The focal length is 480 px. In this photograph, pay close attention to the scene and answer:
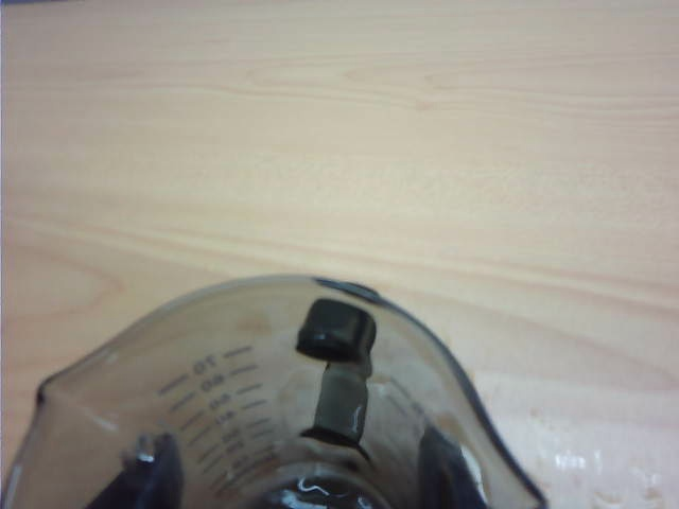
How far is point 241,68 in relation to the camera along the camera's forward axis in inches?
12.82

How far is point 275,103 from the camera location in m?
0.281

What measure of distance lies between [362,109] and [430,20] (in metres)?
0.131

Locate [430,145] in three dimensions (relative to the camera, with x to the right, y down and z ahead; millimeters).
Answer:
(40, -50, 226)

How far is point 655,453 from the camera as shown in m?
0.115

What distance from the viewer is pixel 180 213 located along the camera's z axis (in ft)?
0.698

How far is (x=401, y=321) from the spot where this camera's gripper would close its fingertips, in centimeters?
6.5

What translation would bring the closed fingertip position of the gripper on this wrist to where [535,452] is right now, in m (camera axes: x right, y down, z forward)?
(0.055, 0.012, 0.023)

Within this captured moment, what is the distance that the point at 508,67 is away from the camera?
27.4 centimetres

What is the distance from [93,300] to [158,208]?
0.180 ft

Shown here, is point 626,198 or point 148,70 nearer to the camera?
point 626,198

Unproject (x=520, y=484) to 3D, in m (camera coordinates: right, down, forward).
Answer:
(0.041, 0.054, 0.114)

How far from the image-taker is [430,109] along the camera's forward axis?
0.251 metres

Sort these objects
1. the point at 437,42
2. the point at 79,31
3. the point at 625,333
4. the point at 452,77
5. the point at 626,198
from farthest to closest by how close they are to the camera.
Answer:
the point at 79,31 > the point at 437,42 > the point at 452,77 > the point at 626,198 > the point at 625,333

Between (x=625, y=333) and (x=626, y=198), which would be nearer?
(x=625, y=333)

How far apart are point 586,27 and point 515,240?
8.08 inches

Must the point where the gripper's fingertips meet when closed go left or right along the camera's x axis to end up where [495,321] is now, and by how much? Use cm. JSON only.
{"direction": "right", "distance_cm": 5.5}

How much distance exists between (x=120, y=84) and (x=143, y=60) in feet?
0.128

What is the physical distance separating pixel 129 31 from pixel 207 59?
0.422ft

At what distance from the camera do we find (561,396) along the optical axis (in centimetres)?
12.9

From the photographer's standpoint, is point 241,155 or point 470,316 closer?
point 470,316

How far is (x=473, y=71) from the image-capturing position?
276 millimetres

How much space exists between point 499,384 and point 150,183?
0.184 m

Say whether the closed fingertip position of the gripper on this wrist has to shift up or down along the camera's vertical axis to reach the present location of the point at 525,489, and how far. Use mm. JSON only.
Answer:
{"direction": "down", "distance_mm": 18}

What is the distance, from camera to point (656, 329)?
140 millimetres

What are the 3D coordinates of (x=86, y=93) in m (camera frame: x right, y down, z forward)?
(-0.176, -0.108, 0.329)

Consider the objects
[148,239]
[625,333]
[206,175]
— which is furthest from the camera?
[206,175]
